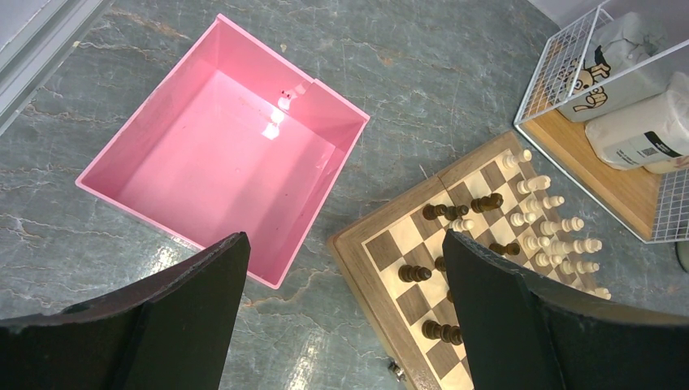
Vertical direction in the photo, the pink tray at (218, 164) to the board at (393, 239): down.
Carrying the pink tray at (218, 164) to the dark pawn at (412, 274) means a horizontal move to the right in the frame.
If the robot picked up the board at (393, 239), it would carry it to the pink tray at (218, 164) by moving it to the left in the frame.
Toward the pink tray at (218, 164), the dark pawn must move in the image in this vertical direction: up.
